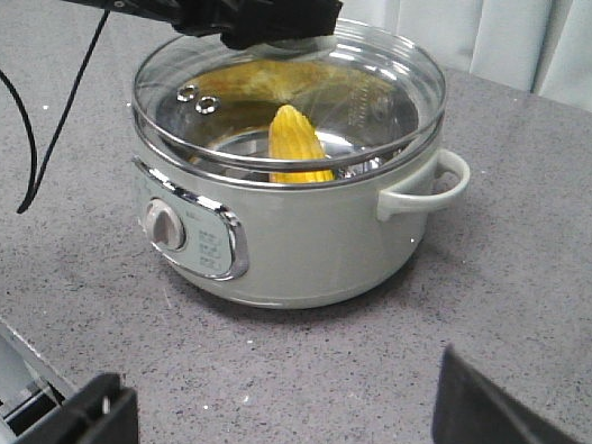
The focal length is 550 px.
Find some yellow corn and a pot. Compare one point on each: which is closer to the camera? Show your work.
Yellow corn: at (291, 137), depth ~ 46.0 cm
Pot: at (254, 241), depth ~ 37.0 cm
Compare the depths: 37.0 < 46.0
Answer: pot
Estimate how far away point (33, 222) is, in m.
0.53
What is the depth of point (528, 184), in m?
0.57
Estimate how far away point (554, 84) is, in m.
0.69
